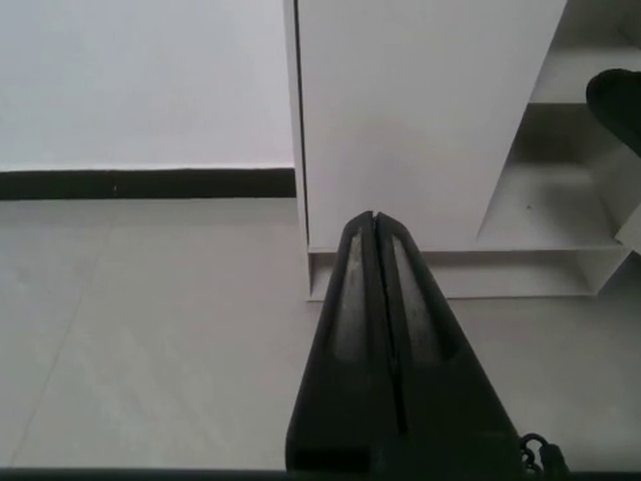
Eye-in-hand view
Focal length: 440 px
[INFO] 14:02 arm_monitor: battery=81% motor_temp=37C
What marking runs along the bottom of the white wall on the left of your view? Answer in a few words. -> A dark horizontal band
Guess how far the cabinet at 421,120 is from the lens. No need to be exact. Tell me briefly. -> The cabinet at 421,120 is at a depth of 41 cm.
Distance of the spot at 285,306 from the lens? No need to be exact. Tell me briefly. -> The depth of the spot at 285,306 is 63 cm.
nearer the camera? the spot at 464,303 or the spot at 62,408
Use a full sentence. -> Of the spot at 464,303 and the spot at 62,408, the one in front from the camera's view is the spot at 62,408.
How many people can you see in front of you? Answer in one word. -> Zero
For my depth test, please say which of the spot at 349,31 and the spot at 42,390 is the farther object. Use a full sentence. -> Comparing how far the spot at 349,31 and the spot at 42,390 are from the camera, the farther is the spot at 42,390.
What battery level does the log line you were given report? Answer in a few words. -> 81%
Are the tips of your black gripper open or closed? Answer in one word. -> Closed
